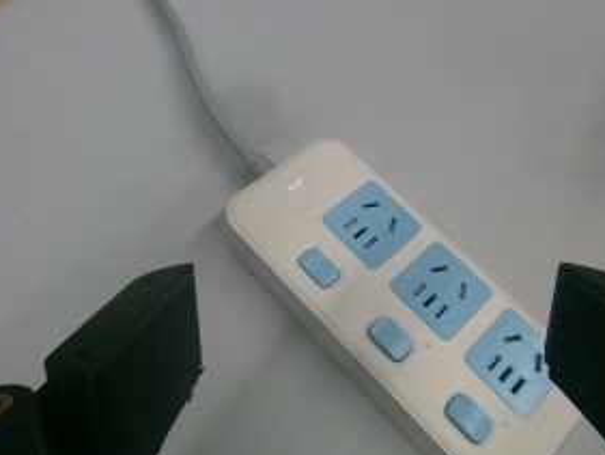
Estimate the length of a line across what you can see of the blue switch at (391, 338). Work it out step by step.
Real size ≈ 1.9 cm
Edge pixels: (374, 321), (407, 355)
Size in the image = √((407 - 374)² + (355 - 321)²) = 47 px
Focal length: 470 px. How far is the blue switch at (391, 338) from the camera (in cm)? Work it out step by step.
Distance = focal length · real size / size in the image = 470 · 1.9 / 47 = 19.0 cm
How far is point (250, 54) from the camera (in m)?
0.284
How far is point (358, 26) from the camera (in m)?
0.307
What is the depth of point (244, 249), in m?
0.208
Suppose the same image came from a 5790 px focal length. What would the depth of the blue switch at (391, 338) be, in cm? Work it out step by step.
Distance = focal length · real size / size in the image = 5790 · 1.9 / 47 = 234.1 cm
